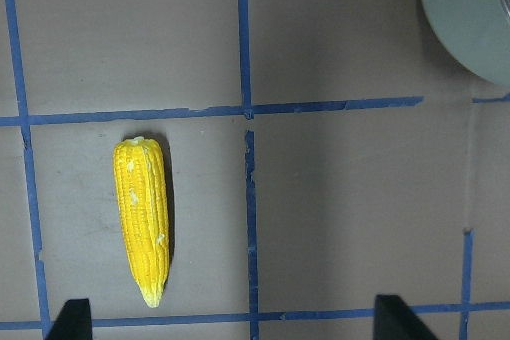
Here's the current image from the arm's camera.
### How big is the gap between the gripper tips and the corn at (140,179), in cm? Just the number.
30.5

